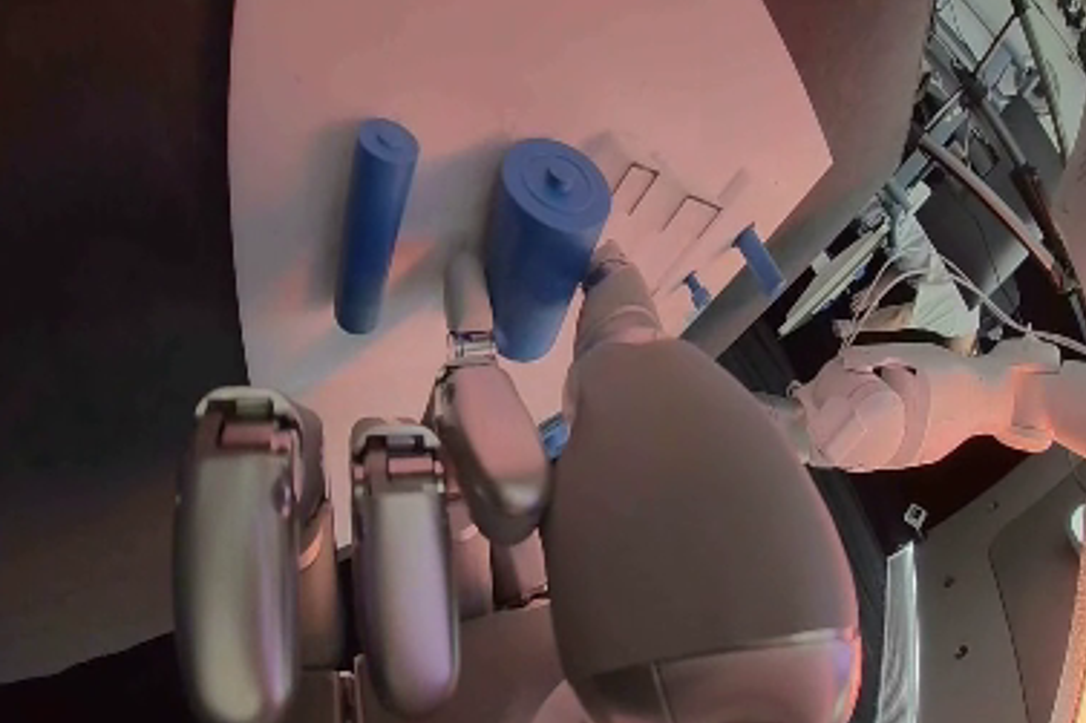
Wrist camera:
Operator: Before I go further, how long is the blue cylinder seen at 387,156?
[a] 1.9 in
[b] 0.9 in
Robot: a
